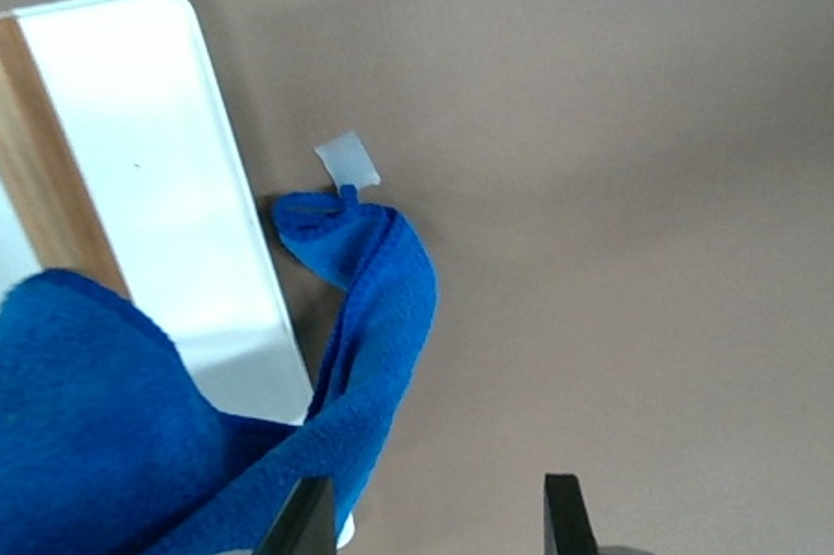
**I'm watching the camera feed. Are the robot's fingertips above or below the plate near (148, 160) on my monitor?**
below

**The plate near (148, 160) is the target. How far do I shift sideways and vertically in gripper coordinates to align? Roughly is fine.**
11 cm left / 8 cm up

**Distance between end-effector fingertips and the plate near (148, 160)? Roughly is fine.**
16 cm

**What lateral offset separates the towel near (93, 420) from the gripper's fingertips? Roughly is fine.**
7 cm left

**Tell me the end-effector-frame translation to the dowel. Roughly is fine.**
8 cm left / 8 cm up / 1 cm back

